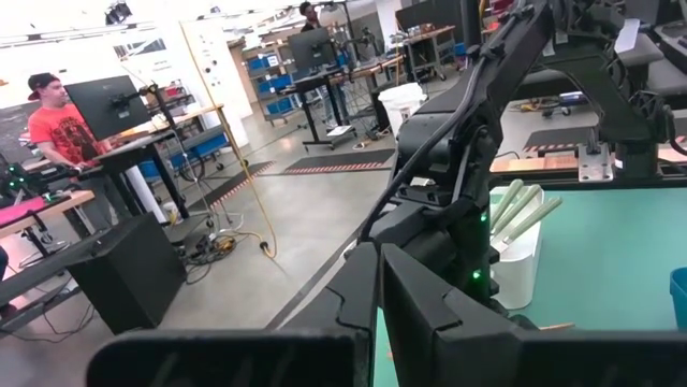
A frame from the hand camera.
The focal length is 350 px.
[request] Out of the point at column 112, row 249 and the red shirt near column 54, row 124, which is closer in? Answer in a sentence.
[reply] Of the point at column 112, row 249 and the red shirt near column 54, row 124, the shallower in depth is the point at column 112, row 249.
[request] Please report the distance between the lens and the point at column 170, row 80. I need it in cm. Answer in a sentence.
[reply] In camera coordinates, the point at column 170, row 80 has a depth of 498.2 cm.
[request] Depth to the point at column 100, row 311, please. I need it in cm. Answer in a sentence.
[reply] In camera coordinates, the point at column 100, row 311 has a depth of 205.1 cm.
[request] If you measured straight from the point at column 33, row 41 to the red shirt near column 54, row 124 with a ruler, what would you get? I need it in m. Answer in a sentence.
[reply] The straight-line distance between the point at column 33, row 41 and the red shirt near column 54, row 124 is 1.980 m.
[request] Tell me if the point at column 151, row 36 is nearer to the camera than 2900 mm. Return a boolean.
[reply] False
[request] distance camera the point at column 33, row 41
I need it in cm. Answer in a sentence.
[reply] Seen from the camera, the point at column 33, row 41 lies at a depth of 394.0 cm.
